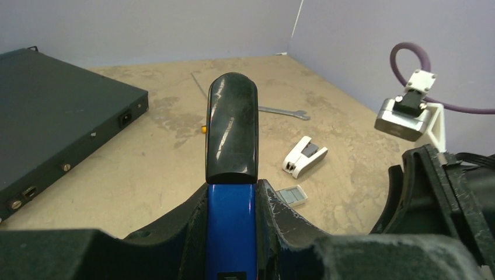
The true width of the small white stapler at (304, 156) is 2 in.
